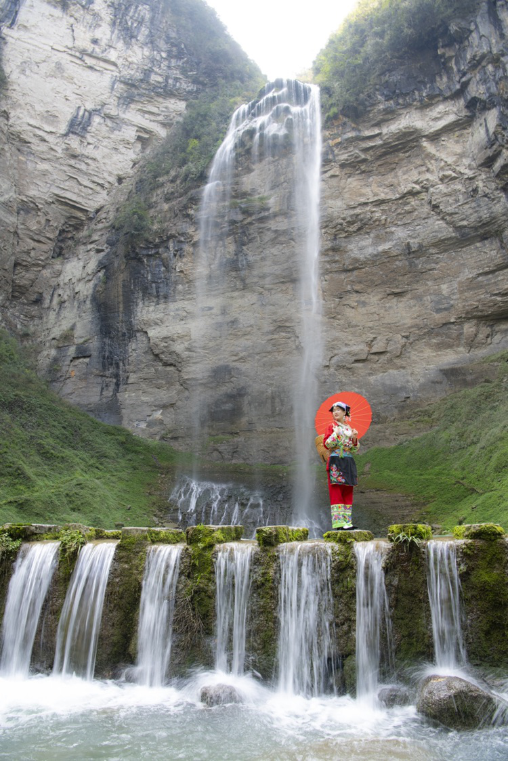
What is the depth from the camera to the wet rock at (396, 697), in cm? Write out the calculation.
Edges: (377, 696), (411, 696)
Real span parallel to the image plane ≈ 36.2 cm
Span in the image = 411 − 377 = 34 px
Focal length ≈ 510 px
Distance = focal length × real span / span in the image = 510 × 36.2 / 34 = 543.0 cm
